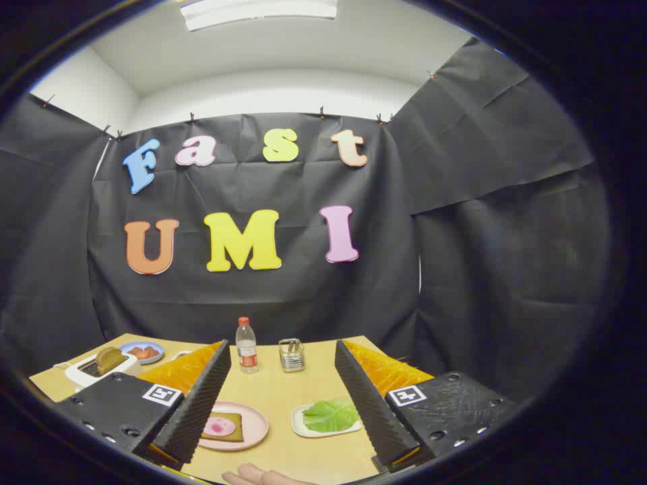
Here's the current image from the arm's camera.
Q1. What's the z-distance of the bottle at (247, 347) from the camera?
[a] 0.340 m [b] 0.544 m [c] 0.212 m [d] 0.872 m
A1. b

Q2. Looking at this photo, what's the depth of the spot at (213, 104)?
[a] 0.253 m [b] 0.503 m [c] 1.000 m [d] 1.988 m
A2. c

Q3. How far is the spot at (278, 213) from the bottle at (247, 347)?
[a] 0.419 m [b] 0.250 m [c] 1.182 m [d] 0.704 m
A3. d

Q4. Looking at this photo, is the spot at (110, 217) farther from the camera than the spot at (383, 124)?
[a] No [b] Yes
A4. a

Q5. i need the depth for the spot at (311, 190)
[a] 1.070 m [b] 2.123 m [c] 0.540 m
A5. a

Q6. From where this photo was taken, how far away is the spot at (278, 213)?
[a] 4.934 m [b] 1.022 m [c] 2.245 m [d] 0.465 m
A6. b

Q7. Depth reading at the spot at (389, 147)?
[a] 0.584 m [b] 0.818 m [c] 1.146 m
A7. c

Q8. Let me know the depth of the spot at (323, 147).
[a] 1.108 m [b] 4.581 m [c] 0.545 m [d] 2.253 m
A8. a

